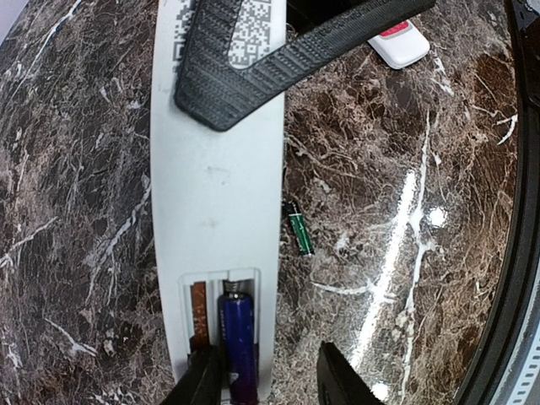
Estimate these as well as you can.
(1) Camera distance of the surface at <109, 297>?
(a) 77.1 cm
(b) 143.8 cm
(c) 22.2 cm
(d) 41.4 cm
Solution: c
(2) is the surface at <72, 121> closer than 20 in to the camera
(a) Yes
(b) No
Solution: a
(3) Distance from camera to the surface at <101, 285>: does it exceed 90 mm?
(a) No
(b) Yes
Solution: b
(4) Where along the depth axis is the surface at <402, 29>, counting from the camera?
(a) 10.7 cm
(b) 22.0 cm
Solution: b
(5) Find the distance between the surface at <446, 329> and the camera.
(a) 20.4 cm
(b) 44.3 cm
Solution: a
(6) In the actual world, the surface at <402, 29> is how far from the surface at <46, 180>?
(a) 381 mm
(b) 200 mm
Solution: a
